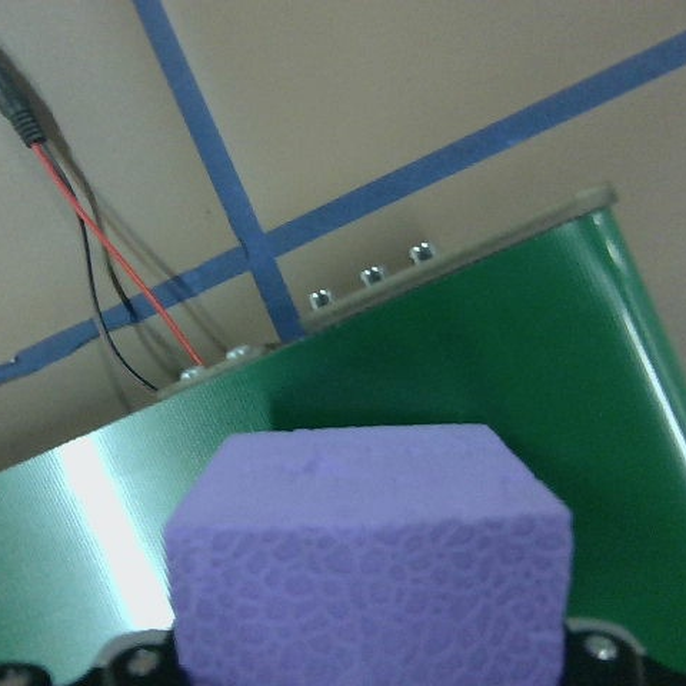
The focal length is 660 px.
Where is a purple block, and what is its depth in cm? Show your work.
Pixel: (379, 556)
Edge pixels: (167, 555), (570, 555)
Size in pixels = 570 - 167 = 403 px
True size ≈ 6.5 cm
Depth = focal length * true size / size in pixels = 660 * 6.5 / 403 = 10.6 cm
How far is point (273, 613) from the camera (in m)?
0.11
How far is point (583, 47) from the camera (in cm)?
21.7
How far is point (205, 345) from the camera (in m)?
0.25
